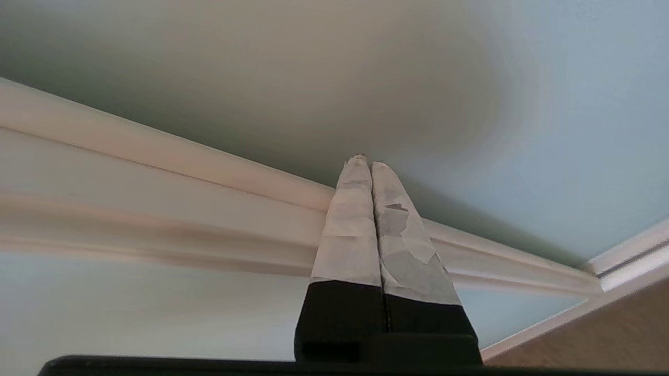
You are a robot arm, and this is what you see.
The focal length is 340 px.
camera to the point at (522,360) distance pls About 59.0 centimeters.
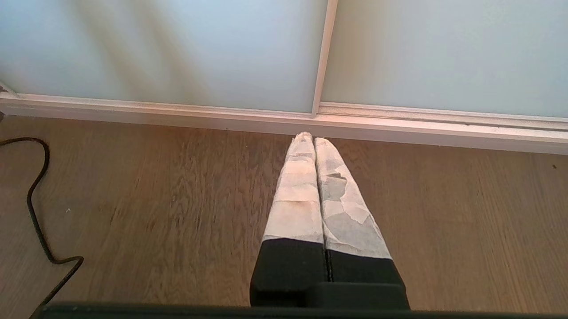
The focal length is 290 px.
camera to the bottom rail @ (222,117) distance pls About 79.8 centimeters.
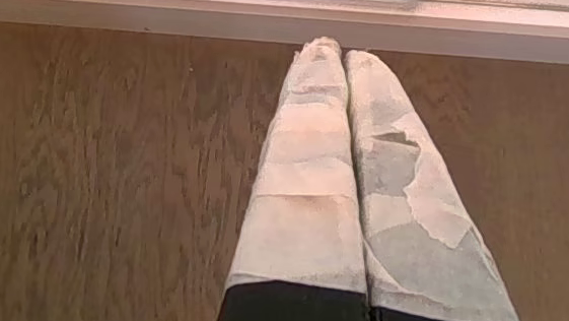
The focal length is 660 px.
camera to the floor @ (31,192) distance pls About 75.6 centimeters.
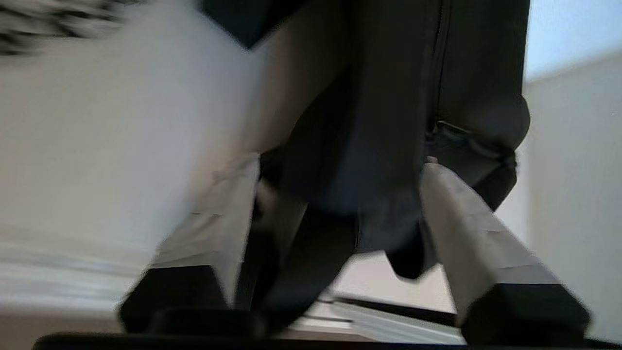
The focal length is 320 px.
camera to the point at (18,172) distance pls About 48.0 centimeters.
